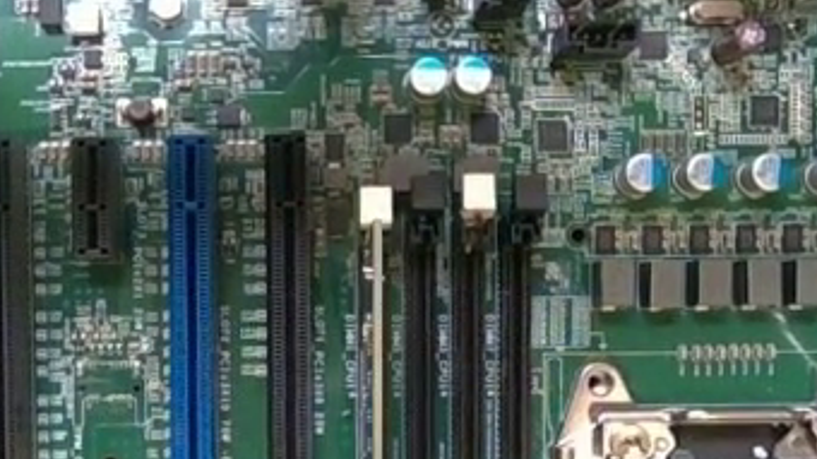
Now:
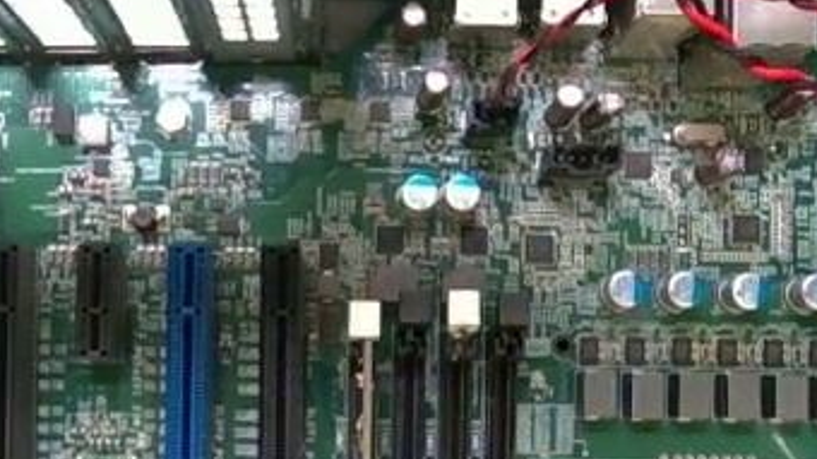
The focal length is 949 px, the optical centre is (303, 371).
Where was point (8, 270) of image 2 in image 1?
[0, 166]
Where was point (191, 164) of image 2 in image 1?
[187, 54]
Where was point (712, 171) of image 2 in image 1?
[731, 49]
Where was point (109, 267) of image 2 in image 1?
[105, 161]
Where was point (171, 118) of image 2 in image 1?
[166, 5]
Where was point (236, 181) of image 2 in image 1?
[236, 70]
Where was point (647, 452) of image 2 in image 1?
[665, 343]
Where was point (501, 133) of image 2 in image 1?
[511, 14]
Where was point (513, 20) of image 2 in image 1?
out of view
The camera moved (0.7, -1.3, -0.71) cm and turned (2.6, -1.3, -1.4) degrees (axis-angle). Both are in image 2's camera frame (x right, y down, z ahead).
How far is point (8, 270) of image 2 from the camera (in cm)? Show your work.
Same point in image 1: (0, 166)
Lens distortion: small
With the camera's turn undone = (0, 166) rotated by (-2.6, 1.3, 1.4) degrees = (31, 205)
Shift in y = 205 − 270 = -65 px
Pixels from centre = 205 − 371 = -166 px
Depth = (focal length × move down − pixels from centre × move ahead) ÷ shift = (949 × (-1.3) − (-166) × (-0.71)) ÷ (-65) = (-1233.7 − 117.86) ÷ (-65) = -1351.56 ÷ (-65) = 20.8 cm
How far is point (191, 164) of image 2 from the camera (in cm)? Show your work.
Same point in image 1: (187, 54)
Lens distortion: small
With the camera's turn undone = (187, 54) rotated by (-2.6, 1.3, 1.4) degrees = (217, 99)
Shift in y = 99 − 164 = -65 px
Pixels from centre = 99 − 371 = -272 px
Depth = (focal length × move down − pixels from centre × move ahead) ÷ shift = (949 × (-1.3) − (-272) × (-0.71)) ÷ (-65) = (-1233.7 − 193.12) ÷ (-65) = -1426.82 ÷ (-65) = 22.0 cm
